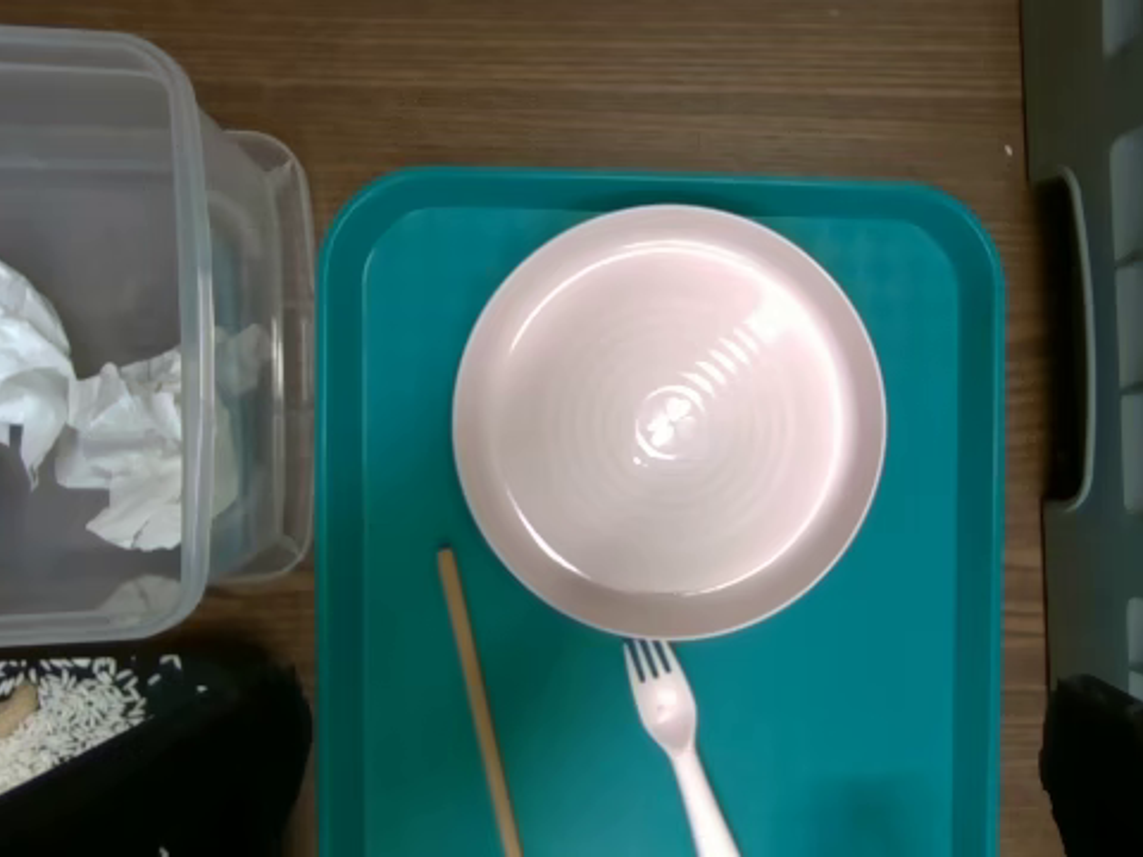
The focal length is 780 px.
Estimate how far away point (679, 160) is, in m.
0.353
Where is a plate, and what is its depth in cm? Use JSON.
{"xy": [672, 408], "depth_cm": 34.8}
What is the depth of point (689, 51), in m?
0.352
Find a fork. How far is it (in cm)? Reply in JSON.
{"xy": [658, 679], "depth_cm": 34.6}
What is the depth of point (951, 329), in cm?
36.5
